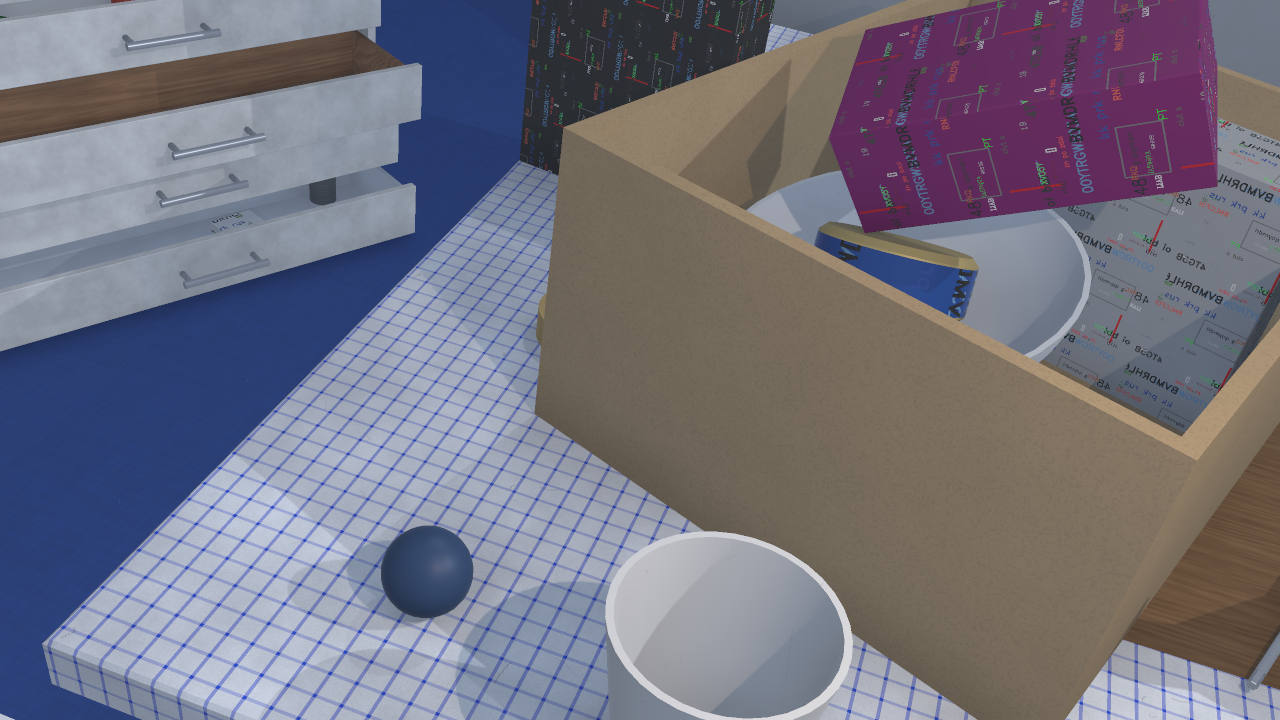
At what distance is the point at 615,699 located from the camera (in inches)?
16.90

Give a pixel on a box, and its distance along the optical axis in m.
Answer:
[1028, 109], 0.539 m

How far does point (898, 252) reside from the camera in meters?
0.591

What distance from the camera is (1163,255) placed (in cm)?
67.3

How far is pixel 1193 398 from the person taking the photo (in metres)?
0.698

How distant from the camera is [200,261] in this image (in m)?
1.714

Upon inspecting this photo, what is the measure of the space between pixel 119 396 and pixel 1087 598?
1392 millimetres

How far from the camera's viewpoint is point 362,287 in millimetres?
1835

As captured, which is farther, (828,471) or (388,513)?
(388,513)

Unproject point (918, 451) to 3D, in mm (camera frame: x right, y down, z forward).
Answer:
(113, 37, 489)

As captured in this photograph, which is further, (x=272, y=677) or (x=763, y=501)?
(x=763, y=501)

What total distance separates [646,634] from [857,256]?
0.753ft

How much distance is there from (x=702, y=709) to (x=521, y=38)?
2.363 m

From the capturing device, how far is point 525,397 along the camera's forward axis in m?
0.663

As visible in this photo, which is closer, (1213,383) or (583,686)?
(583,686)

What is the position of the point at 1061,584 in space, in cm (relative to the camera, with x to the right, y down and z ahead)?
(16.4, 8.7, 46.8)

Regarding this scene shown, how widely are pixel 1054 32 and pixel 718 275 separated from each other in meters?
0.203

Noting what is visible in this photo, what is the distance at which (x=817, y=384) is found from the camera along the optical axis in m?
0.511
